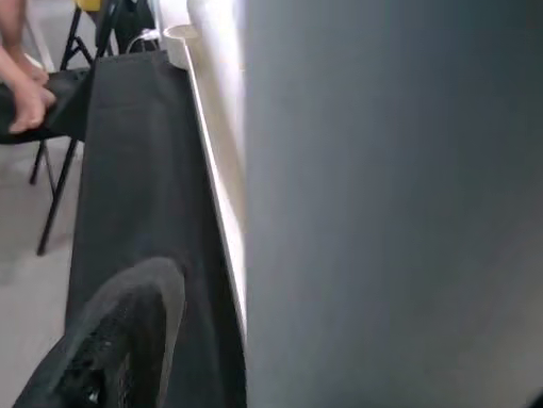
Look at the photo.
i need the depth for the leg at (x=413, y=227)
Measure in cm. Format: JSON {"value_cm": 6}
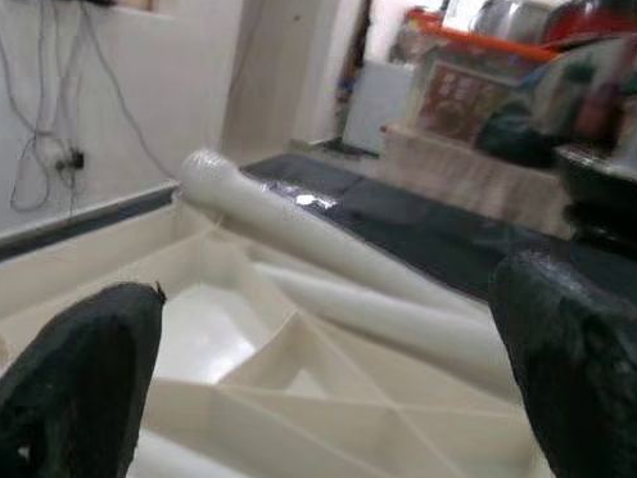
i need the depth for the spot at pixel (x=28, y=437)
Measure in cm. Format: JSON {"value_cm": 6}
